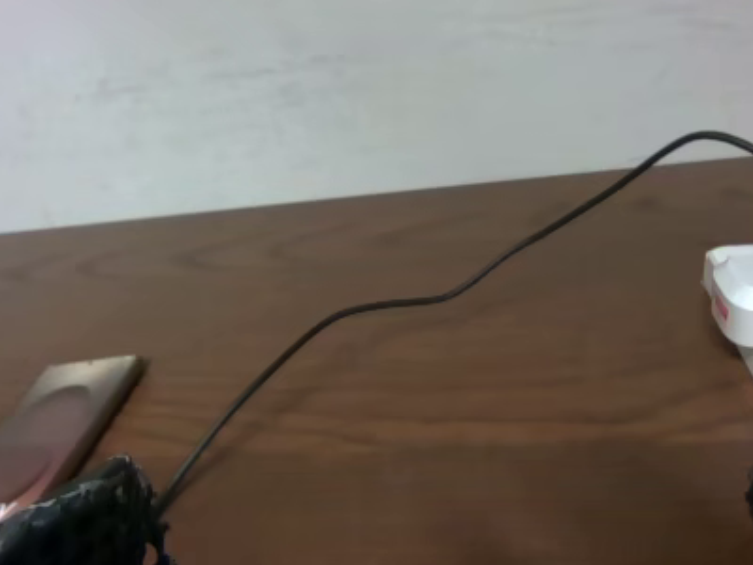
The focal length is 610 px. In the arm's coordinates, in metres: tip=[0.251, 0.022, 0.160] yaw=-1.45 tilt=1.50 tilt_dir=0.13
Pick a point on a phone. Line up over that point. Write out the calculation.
Phone: pixel (29, 458)
Where the gripper would land: below the image
Gap right in the image ≈ -0.266 m
Gap up in the image ≈ 0.196 m
Image right, in the arm's axes = (cos(yaw), sin(yaw)) = (cos(-1.45), sin(-1.45)) = (0.121, -0.993)
Image up, in the arm's axes = (-sin(yaw), cos(yaw)) = (0.993, 0.121)
Move = gap right × image right + gap up × image up = -0.266 × (0.121, -0.993) + 0.196 × (0.993, 0.121) = (0.162, 0.288) m
New position = tip + move = (0.251, 0.022) + (0.162, 0.288) = (0.413, 0.310) m
Length of the move = √(0.162² + 0.288²) = 0.330 m
Lined up before moving (within 0.02 m)? 0.330 ≥ 0.02, so no
